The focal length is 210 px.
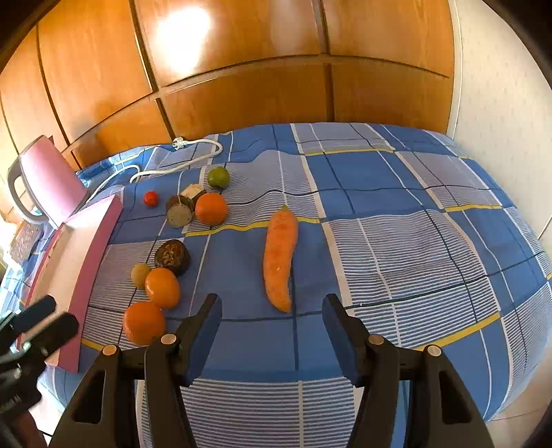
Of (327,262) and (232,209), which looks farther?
(232,209)

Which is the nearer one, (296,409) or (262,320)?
(296,409)

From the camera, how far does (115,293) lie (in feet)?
0.64

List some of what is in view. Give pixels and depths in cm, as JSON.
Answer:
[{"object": "carrot", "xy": [279, 253], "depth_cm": 18.1}, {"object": "dark round fruit", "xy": [172, 257], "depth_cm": 19.5}]

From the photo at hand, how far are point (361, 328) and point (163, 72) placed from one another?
0.56 meters

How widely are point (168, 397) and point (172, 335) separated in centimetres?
3.2

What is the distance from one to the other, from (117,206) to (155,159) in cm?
16.7

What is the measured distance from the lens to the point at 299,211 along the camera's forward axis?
0.24m

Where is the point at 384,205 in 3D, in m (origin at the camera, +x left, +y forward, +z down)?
(-0.136, 0.227, -0.042)

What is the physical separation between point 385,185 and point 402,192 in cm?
2.5

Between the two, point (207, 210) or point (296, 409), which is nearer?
point (296, 409)

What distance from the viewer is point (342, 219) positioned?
8.73 inches

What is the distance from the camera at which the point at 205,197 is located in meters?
0.23

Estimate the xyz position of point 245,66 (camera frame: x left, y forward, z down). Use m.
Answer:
(0.056, 0.336, -0.371)

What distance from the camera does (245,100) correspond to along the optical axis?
39.8cm

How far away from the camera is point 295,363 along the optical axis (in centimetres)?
13.1

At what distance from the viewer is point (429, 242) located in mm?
180

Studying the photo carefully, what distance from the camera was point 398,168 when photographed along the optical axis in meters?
0.28
